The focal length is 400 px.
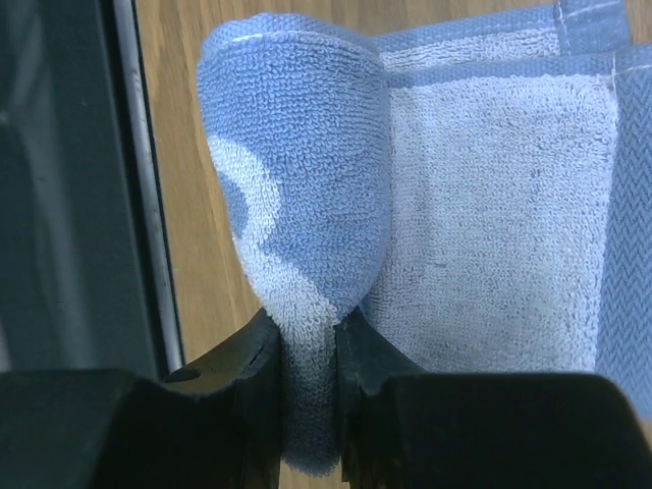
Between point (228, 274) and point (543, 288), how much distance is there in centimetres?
12.7

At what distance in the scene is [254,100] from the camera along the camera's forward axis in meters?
0.10

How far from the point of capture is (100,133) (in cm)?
19.6

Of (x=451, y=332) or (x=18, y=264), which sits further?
(x=18, y=264)

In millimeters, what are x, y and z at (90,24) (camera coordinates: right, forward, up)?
(-112, 187, 105)

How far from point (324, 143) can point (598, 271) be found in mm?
94

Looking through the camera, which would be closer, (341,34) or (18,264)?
(341,34)

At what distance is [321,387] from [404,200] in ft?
0.23

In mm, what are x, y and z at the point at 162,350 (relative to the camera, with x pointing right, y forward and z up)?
(-86, 208, -54)

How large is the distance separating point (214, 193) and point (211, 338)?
70mm

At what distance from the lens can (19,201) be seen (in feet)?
0.74

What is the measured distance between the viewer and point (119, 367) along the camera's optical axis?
8.66 inches

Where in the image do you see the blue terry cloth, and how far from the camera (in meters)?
[295,154], 0.101 meters

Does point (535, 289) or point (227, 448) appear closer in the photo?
point (227, 448)

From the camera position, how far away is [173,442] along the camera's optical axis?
4.0 cm

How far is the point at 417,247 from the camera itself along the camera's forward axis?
0.14 meters

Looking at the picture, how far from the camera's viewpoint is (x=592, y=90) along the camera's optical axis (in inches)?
4.57

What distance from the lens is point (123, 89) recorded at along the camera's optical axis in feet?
0.61
